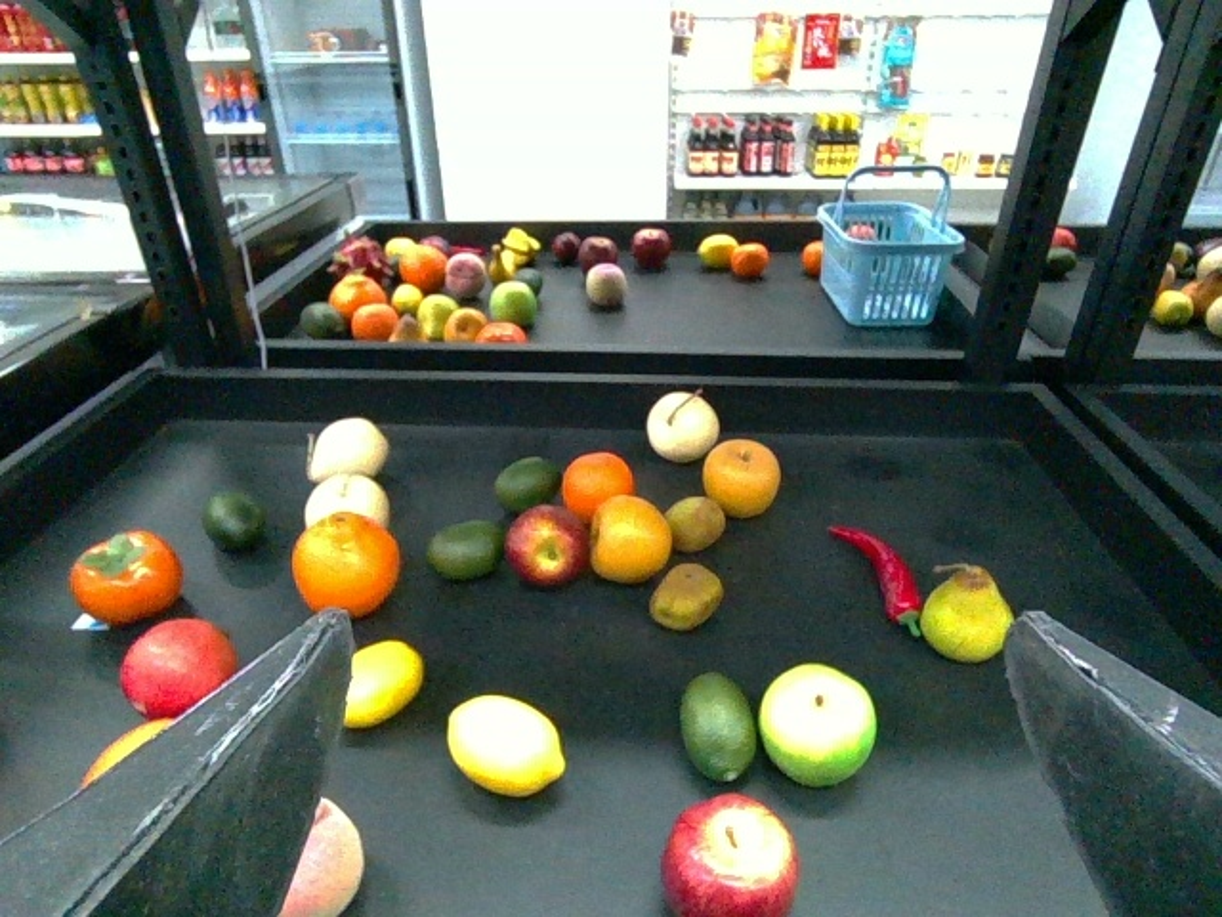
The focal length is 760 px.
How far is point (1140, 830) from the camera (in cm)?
7.8
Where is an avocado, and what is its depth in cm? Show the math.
Position in the image: (718, 726)
Opposite edges: (718, 673), (718, 782)
Apparent size = 782 - 673 = 109 px
Actual size ≈ 8.2 cm
Depth = focal length × actual size / apparent size = 760 × 8.2 / 109 = 57.2 cm
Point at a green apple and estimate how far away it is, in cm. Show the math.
Position in the image: (818, 725)
Opposite edges: (818, 663), (818, 788)
Apparent size = 788 - 663 = 125 px
Actual size ≈ 8.9 cm
Depth = focal length × actual size / apparent size = 760 × 8.9 / 125 = 54.1 cm
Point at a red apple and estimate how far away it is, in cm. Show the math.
Position in the image: (730, 858)
Opposite edges: (663, 854), (797, 854)
Apparent size = 797 - 663 = 134 px
Actual size ≈ 8.1 cm
Depth = focal length × actual size / apparent size = 760 × 8.1 / 134 = 45.9 cm
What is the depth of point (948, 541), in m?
0.81
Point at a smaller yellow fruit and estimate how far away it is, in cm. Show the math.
Position in the image: (382, 682)
Opposite edges: (384, 640), (384, 723)
Apparent size = 723 - 640 = 83 px
Actual size ≈ 6.5 cm
Depth = focal length × actual size / apparent size = 760 × 6.5 / 83 = 59.5 cm
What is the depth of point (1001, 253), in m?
0.97
